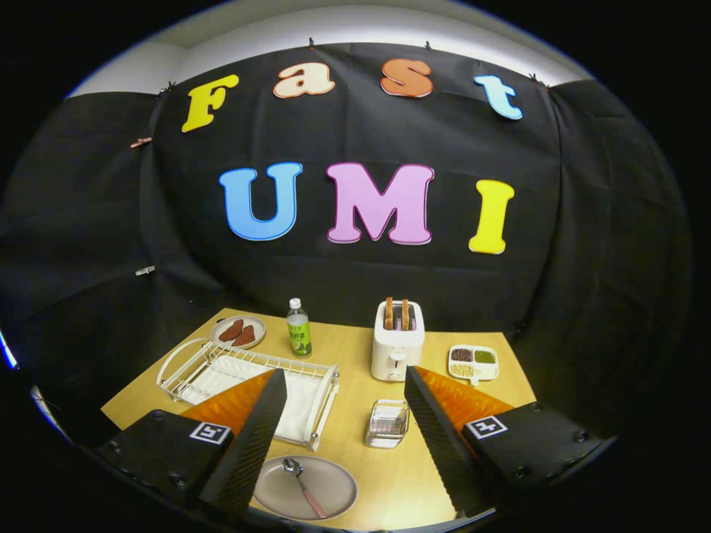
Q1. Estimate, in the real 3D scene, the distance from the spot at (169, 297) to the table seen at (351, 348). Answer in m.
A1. 0.963 m

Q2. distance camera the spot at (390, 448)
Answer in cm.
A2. 34.9 cm

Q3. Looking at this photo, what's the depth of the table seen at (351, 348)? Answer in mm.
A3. 717 mm

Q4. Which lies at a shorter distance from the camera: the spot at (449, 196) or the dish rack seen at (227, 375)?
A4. the dish rack seen at (227, 375)

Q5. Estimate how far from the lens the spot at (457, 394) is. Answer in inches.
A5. 3.9 in

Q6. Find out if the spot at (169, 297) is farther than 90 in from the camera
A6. no

